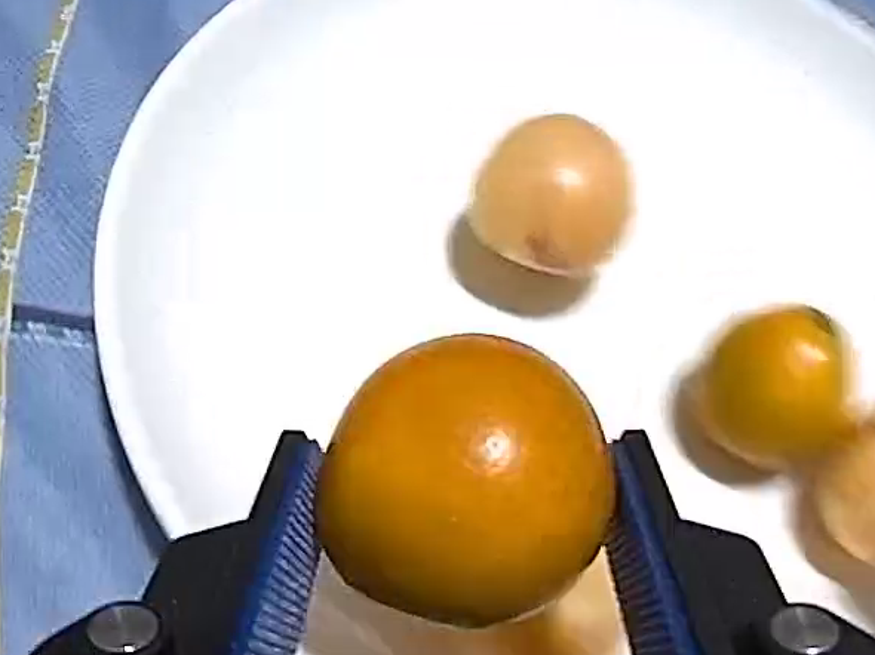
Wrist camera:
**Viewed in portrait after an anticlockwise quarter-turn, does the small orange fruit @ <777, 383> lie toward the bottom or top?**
Top.

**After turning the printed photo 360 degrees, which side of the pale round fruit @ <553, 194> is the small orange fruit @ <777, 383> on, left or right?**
Right.

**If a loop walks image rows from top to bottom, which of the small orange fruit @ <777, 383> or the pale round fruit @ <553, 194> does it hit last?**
The small orange fruit.

